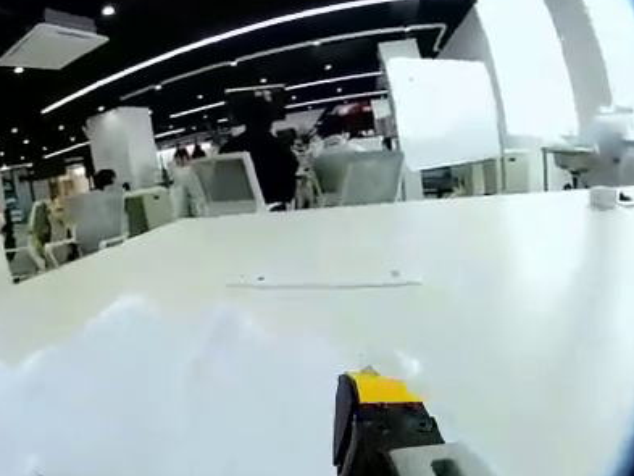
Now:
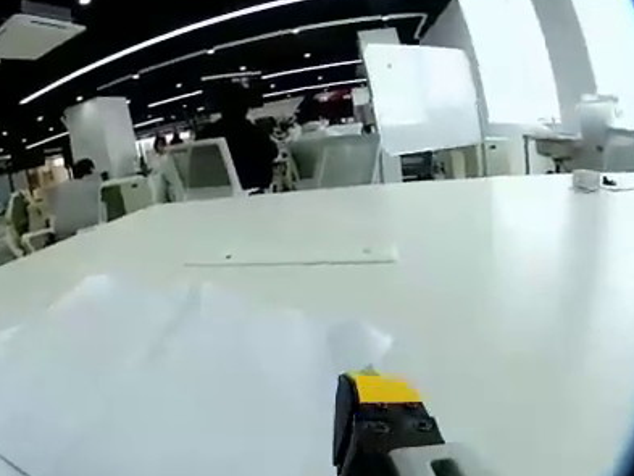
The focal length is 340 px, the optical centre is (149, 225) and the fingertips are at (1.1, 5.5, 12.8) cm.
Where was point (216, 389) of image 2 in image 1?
[252, 414]
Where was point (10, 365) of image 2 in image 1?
[44, 387]
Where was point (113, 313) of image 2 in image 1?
[145, 336]
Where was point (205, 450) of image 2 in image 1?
[245, 474]
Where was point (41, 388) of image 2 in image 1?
[80, 412]
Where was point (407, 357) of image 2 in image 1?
[431, 381]
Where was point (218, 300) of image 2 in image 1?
[249, 323]
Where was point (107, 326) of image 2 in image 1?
[141, 350]
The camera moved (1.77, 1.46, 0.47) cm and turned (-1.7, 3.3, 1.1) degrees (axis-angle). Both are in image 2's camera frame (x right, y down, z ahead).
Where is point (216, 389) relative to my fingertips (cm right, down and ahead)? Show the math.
In image 1: (252, 414)
Lens distortion: too large to triangulate
Depth by eye ≈ 21.4 cm
Right of the camera ≈ 4.7 cm
Down from the camera ≈ 11.4 cm
Offset = (right, down, depth) − fingertips = (4.7, 11.4, 21.4) − (1.1, 5.5, 12.8) = (3.6, 5.9, 8.6) cm
Is that point where the fingertips would close? no
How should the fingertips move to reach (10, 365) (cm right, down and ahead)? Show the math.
In image 1: (44, 387)
Lens distortion: too large to triangulate
Depth by eye ≈ 29.1 cm
Right of the camera ≈ -13.5 cm
Down from the camera ≈ 13.6 cm
Offset = (right, down, depth) − fingertips = (-13.5, 13.6, 29.1) − (1.1, 5.5, 12.8) = (-14.6, 8.1, 16.3) cm
Is that point where the fingertips would close? no
